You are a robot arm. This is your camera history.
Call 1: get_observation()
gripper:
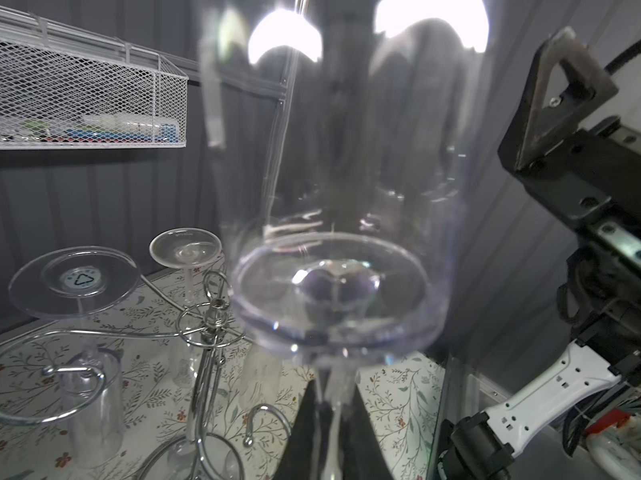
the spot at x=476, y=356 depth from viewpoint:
0.730 metres
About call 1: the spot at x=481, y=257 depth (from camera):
0.650 metres
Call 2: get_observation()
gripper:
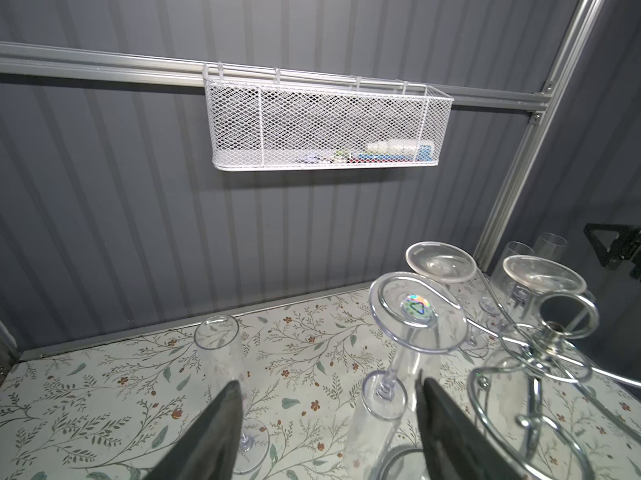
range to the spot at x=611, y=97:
0.544 metres
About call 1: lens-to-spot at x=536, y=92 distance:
0.145 metres
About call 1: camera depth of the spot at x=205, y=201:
0.761 metres
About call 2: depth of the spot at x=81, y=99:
0.399 metres
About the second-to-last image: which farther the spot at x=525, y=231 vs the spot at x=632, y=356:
The spot at x=525, y=231
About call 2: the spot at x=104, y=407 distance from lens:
0.459 metres
